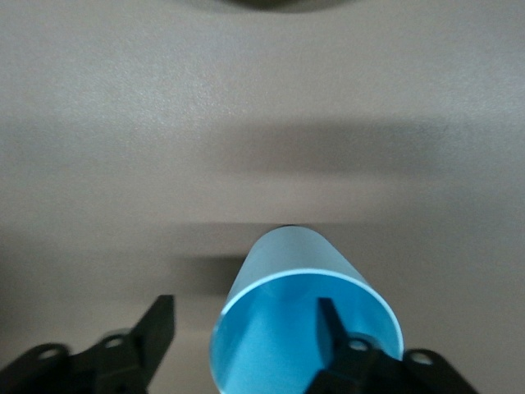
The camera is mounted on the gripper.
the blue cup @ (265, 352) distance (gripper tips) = 2.3 centimeters
